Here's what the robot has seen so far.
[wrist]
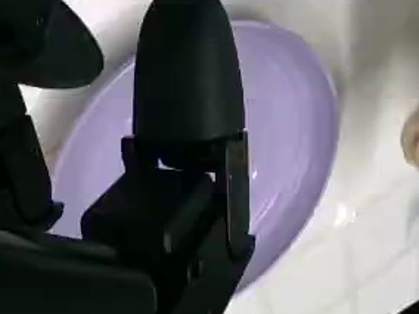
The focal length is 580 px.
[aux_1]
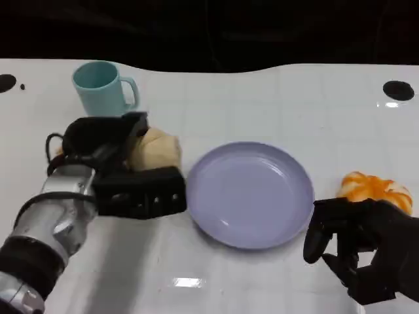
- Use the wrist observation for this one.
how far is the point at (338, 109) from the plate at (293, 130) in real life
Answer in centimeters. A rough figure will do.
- 4 centimeters
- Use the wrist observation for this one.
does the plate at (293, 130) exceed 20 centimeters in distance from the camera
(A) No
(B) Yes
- (B)
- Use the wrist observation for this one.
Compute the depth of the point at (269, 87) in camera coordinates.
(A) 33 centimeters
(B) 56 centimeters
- (A)
